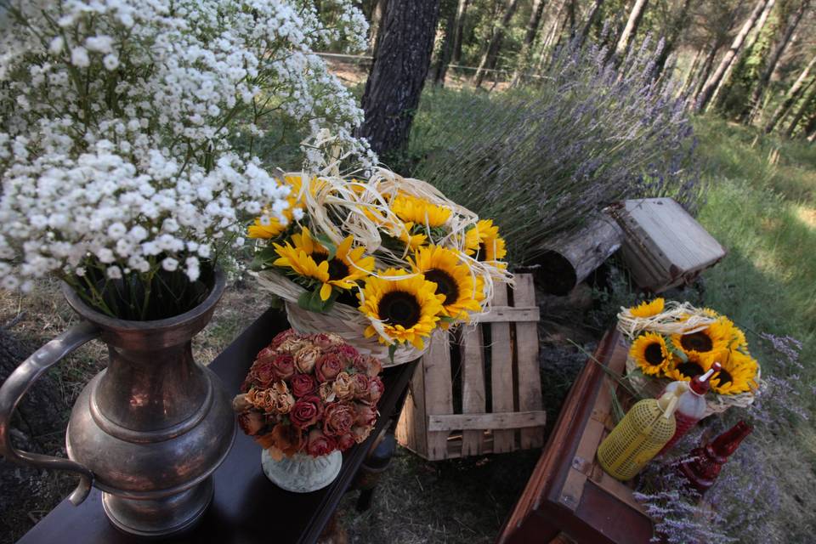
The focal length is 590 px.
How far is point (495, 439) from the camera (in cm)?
149.0
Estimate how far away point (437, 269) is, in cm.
97.7
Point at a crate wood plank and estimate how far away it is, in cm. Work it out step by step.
Location: (528, 360)
Opposite edges: (523, 274), (533, 447)
Size in pixels = sqrt((533 - 523)^2 + (447 - 274)^2) = 173 px
True size: about 45.6 cm
Distance from the camera = focal length * true size / size in pixels = 590 * 45.6 / 173 = 155.5 cm
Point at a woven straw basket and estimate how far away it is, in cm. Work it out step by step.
Location: (334, 321)
Opposite edges: (252, 274), (410, 360)
Size in pixels = sqrt((410 - 252)^2 + (360 - 274)^2) = 180 px
True size: about 28.5 cm
Distance from the camera = focal length * true size / size in pixels = 590 * 28.5 / 180 = 93.4 cm
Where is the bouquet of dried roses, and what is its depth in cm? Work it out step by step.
Location: (309, 395)
Opposite edges: (235, 409), (381, 382)
Size in pixels = sqrt((381 - 235)^2 + (409 - 382)^2) = 148 px
True size: about 19.5 cm
Distance from the camera = focal length * true size / size in pixels = 590 * 19.5 / 148 = 77.7 cm
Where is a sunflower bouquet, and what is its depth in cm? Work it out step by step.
Location: (376, 260)
Opposite edges: (248, 235), (508, 280)
Size in pixels = sqrt((508 - 248)^2 + (280 - 235)^2) = 264 px
True size: about 42.4 cm
Distance from the camera = focal length * true size / size in pixels = 590 * 42.4 / 264 = 94.8 cm
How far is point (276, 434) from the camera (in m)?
0.76
